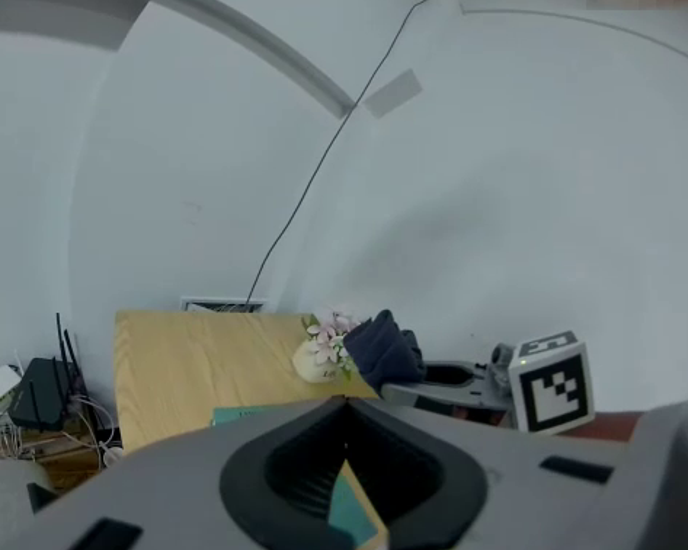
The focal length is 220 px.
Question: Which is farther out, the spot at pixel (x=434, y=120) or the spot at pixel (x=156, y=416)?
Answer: The spot at pixel (x=434, y=120).

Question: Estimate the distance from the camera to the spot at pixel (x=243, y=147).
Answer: 54.3cm.

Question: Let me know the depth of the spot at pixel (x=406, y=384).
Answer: 19.6cm.

